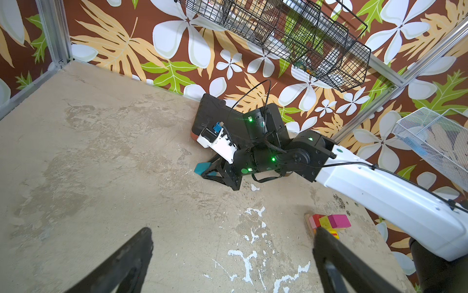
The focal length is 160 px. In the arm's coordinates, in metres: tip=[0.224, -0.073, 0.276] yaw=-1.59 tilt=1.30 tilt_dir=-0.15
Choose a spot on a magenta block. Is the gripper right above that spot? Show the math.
Magenta block: pixel (338, 220)
Spot straight below the gripper: below the image
Offset right in the image ≈ 0.388 m
Offset up in the image ≈ 0.143 m
Image right, in the arm's axes = (cos(yaw), sin(yaw)) = (cos(-1.59), sin(-1.59)) = (-0.019, -1.000)
Image up, in the arm's axes = (-sin(yaw), cos(yaw)) = (1.000, -0.019)
Move = offset right * image right + offset up * image up = 0.388 * (-0.019, -1.000) + 0.143 * (1.000, -0.019) = (0.136, -0.391) m
New position = tip + move = (0.224, -0.073) + (0.136, -0.391) = (0.360, -0.464) m
Distance to move = sqrt(0.136^2 + (-0.391)^2) = 0.414 m
Lined up (within 0.02 m)? 0.414 >= 0.02, so no
